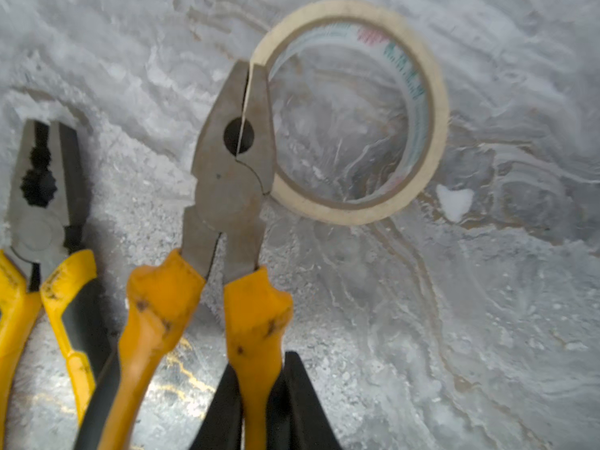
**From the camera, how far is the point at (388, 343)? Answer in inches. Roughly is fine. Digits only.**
6

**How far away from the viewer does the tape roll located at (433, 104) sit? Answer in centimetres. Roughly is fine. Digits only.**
14

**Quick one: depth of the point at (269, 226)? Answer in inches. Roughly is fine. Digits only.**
5

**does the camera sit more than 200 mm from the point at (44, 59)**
No

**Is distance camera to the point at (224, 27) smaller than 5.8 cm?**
No

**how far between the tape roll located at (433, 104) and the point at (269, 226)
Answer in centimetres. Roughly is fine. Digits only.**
10

